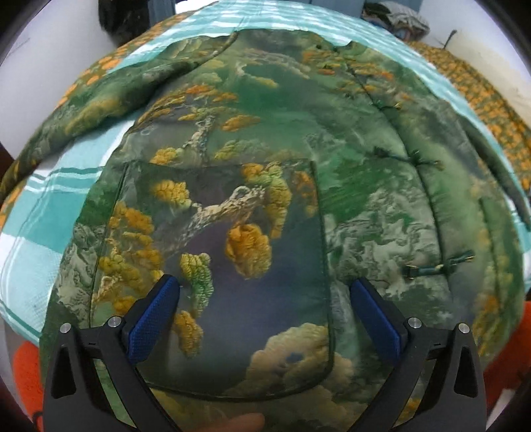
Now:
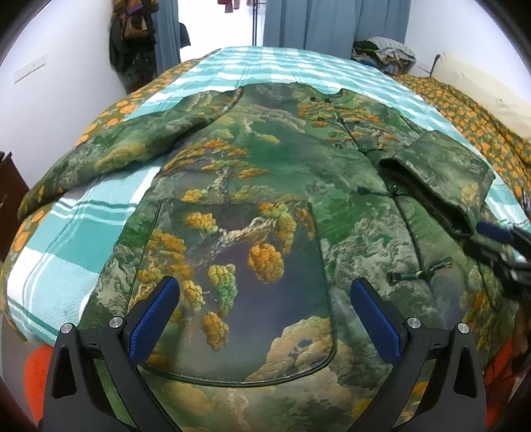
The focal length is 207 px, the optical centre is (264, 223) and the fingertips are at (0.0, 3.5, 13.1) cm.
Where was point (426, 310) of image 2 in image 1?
[441, 317]
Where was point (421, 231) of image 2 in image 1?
[444, 213]
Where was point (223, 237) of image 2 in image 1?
[197, 215]
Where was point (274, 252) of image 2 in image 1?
[260, 236]
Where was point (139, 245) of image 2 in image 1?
[100, 223]
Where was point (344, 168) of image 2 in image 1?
[357, 122]
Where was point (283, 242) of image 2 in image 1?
[272, 221]
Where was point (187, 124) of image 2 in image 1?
[167, 69]
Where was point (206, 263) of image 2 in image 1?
[178, 250]
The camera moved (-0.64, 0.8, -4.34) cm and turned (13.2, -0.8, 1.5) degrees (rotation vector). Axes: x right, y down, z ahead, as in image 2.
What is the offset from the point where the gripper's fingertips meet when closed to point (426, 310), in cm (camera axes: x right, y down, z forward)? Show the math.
Match in image 1: (441, 317)
Lens distortion: too large to triangulate
Depth by eye ≈ 11.1 cm
Right of the camera ≈ 12.4 cm
Down from the camera ≈ 6.7 cm
Offset = (right, down, depth) − fingertips = (12.4, 6.7, 11.1) − (0.0, 3.5, 13.1) = (12.4, 3.2, -2.0) cm
Is that point where the fingertips would close? no
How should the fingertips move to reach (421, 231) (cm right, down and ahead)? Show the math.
Match in image 1: (444, 213)
Lens distortion: too large to triangulate
Depth by eye ≈ 16.0 cm
Right of the camera ≈ 15.4 cm
Down from the camera ≈ 0.8 cm
Offset = (right, down, depth) − fingertips = (15.4, 0.8, 16.0) − (0.0, 3.5, 13.1) = (15.4, -2.7, 2.9) cm
Is that point where the fingertips would close? no
